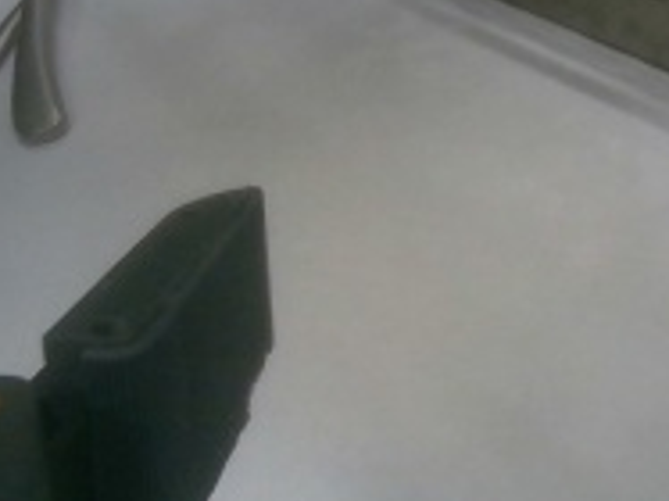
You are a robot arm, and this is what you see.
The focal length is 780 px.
[request] Under 680 mm from the camera, the steel knife at x=41, y=1?
[reply] yes
[request] Based on this photo, what's the distance between the steel knife at x=41, y=1 and the spot at pixel x=23, y=76, in mm?
[reply] 49
[request] depth from camera for the spot at pixel x=327, y=381
[mm]
[reply] 210
[request] I want the depth gap: how far behind the spot at pixel x=177, y=416 is the spot at pixel x=313, y=41, in mm?
[reply] 230
[request] How long would a straight line from the spot at pixel x=620, y=295 to the spot at pixel x=327, y=381 be, in mm?
[reply] 83
[request] i need the depth for the spot at pixel x=620, y=295
[mm]
[reply] 208
[request] Is the spot at pixel x=23, y=76 in excess of 500 mm from the lens?
[reply] no
